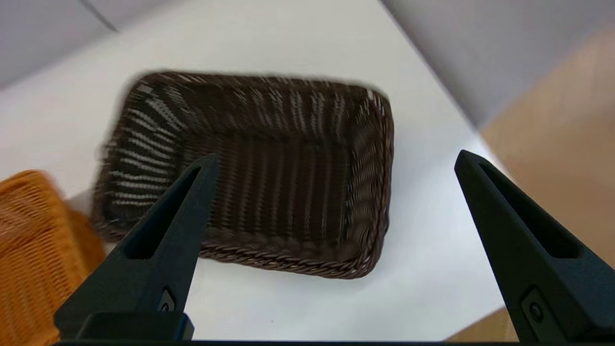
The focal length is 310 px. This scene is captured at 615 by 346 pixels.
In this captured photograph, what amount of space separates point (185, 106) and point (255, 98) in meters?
0.099

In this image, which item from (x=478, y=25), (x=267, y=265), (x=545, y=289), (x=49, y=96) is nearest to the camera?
(x=545, y=289)

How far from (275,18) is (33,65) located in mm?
386

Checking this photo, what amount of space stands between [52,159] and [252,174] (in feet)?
0.993

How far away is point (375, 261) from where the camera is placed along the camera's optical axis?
292 mm

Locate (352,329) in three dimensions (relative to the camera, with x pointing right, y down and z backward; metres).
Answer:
(0.052, 0.181, -0.361)

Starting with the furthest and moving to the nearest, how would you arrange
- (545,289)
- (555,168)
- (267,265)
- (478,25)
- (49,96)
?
1. (555,168)
2. (49,96)
3. (478,25)
4. (267,265)
5. (545,289)

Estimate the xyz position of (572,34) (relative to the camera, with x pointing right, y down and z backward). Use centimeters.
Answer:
(23.1, -12.3, -27.0)

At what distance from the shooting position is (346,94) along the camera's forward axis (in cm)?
33.1

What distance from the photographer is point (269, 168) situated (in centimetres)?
41.2

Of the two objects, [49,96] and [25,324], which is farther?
[49,96]

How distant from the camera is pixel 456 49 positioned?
0.410m

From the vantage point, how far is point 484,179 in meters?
0.106

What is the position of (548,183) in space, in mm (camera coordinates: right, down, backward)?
(684, 25, -877)

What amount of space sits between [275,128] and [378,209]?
0.179 metres

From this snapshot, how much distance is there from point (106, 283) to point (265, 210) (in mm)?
328

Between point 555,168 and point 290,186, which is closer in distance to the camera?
point 290,186

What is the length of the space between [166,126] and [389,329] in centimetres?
37.3

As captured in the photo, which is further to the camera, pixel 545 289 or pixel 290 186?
pixel 290 186

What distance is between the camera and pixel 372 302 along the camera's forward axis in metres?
0.367

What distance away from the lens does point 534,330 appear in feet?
0.261

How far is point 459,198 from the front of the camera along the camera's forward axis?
391 mm

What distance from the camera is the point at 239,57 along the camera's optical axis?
472 mm
